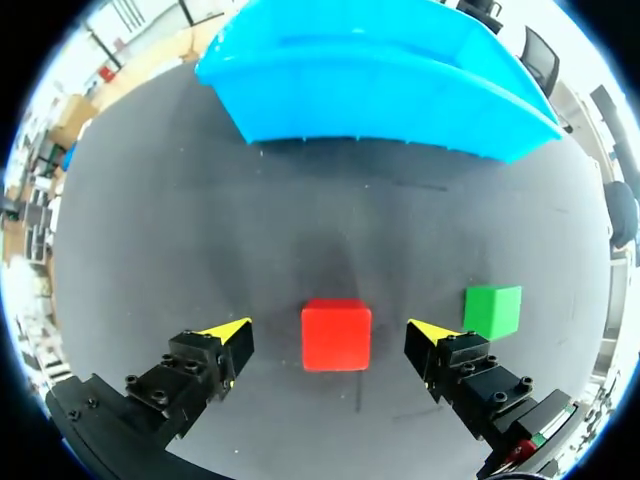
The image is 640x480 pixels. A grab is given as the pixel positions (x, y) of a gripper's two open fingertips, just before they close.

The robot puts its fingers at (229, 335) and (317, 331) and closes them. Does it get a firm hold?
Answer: No

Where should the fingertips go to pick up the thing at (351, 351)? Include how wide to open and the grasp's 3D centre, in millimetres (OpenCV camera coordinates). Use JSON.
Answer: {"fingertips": [[287, 326], [381, 325]], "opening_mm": 50, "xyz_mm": [3, 44, 105]}

